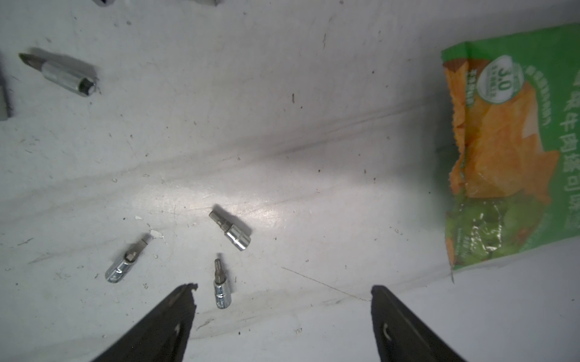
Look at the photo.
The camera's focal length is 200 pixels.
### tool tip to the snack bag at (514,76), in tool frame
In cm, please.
Right: 11.3cm, up: 8.6cm, forward: 5.0cm.

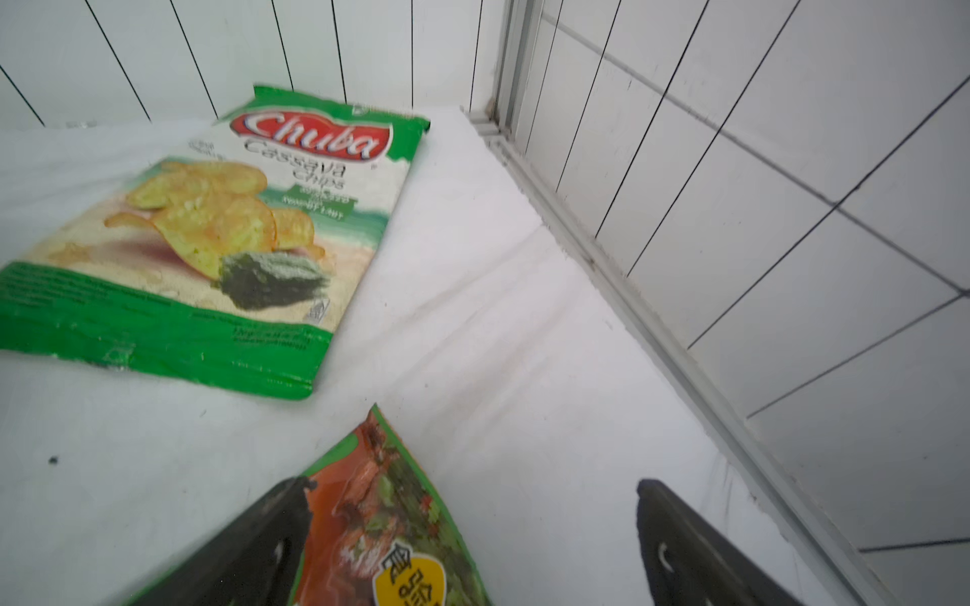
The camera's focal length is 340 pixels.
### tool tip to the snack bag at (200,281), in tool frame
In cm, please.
Left: 15.8cm, up: 1.2cm, forward: 11.4cm.

